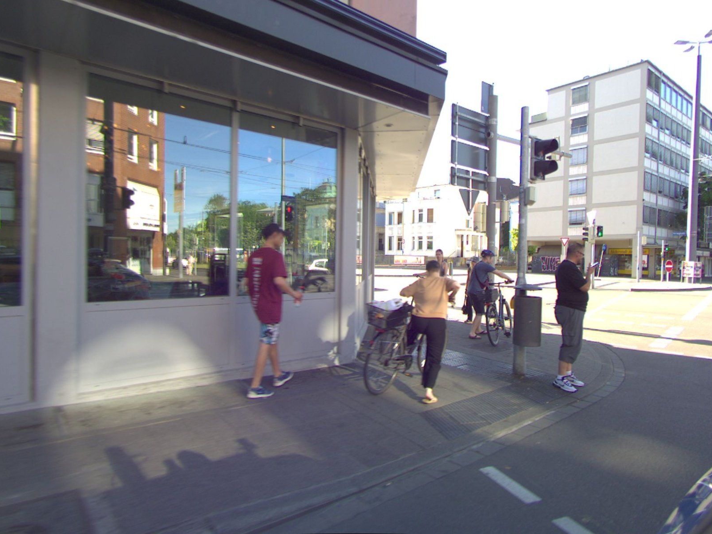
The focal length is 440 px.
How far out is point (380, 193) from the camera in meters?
12.4

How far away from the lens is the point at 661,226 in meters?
43.6

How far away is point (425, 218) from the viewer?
2407 inches

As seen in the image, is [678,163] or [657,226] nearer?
[657,226]

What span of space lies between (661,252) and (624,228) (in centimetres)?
735

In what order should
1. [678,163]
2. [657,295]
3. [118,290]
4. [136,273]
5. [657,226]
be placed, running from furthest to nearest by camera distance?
[678,163] > [657,226] > [657,295] > [118,290] > [136,273]

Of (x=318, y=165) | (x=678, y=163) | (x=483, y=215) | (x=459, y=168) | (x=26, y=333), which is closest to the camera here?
(x=26, y=333)

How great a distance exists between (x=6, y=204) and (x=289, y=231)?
28.5ft

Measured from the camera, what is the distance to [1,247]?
977cm

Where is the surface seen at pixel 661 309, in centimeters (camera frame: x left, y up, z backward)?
(-925, -125, -1339)

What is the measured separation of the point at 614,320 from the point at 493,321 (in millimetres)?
5578

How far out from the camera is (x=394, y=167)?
8.77 m

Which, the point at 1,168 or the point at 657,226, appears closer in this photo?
the point at 1,168

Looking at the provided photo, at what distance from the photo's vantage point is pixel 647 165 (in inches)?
1604

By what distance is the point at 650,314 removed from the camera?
1251 centimetres

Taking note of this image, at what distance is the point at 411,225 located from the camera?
63.6 m

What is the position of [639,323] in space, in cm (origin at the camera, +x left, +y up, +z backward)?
(-704, -135, -1097)

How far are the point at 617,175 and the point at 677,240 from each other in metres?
11.5

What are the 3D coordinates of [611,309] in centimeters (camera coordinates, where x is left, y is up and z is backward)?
(-780, -126, -1350)

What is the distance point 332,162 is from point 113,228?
9006 millimetres

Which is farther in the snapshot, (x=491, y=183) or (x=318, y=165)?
(x=491, y=183)

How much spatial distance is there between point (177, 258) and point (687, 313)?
15595 millimetres

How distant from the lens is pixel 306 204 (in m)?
67.1
